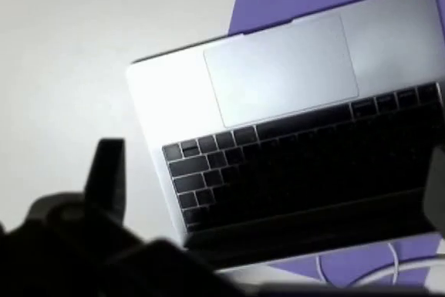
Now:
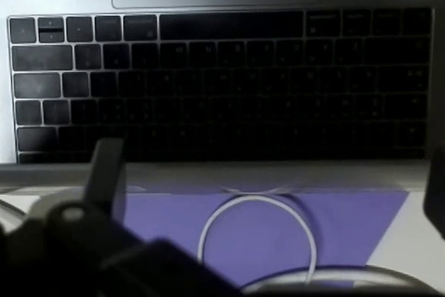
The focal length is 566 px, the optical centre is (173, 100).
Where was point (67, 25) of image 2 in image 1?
[199, 143]
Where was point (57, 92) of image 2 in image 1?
[202, 184]
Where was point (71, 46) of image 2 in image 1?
[204, 156]
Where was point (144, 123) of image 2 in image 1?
[262, 193]
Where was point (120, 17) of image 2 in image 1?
[231, 132]
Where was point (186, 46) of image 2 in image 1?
[277, 141]
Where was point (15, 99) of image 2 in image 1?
[178, 193]
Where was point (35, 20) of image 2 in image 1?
[179, 144]
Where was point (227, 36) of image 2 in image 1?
[302, 129]
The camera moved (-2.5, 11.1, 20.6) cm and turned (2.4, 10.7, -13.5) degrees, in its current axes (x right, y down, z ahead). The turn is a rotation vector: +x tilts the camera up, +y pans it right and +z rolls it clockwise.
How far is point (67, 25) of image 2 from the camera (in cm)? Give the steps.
Match in image 1: (199, 143)
Lens distortion: small
Without the rotation = (199, 143) rotated by (-2.4, -10.7, 13.5) degrees = (80, 160)
Disparity in y = 160 - 25 = 135 px
Pixels from centre = 160 - 100 = 60 px
Depth = (focal length · move down - pixels from centre · move ahead) / disparity = (566 · 11.1 - 60 · 20.6) / 135 = (6282.6 - 1236) / 135 = 5046.6 / 135 = 37.4 cm
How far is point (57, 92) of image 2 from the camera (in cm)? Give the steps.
Match in image 1: (202, 184)
Lens distortion: small
Without the rotation = (202, 184) rotated by (-2.4, -10.7, 13.5) degrees = (73, 201)
Disparity in y = 201 - 92 = 109 px
Pixels from centre = 201 - 100 = 101 px
Depth = (focal length · move down - pixels from centre · move ahead) / disparity = (566 · 11.1 - 101 · 20.6) / 109 = (6282.6 - 2080.6) / 109 = 4202 / 109 = 38.6 cm
